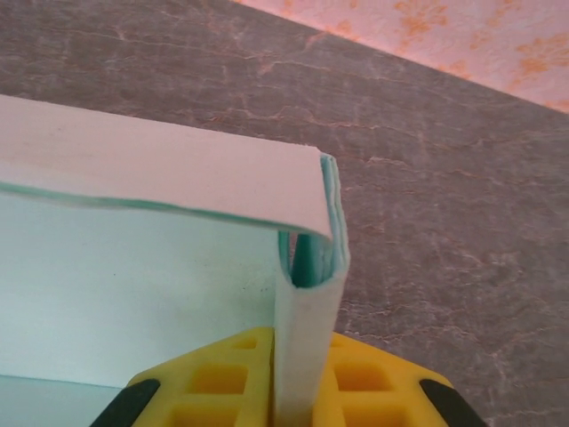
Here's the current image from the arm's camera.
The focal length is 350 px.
Prompt: Is it the case that point (91,396) lies farther from the camera than point (372,18)?
Response: Nope.

Prompt: Is it the case that point (424,128) lies farther from the camera than point (322,335)?
Response: Yep.

Prompt: Judge whether point (198,200) lies more than 8 centimeters away from the camera.
Response: Nope.

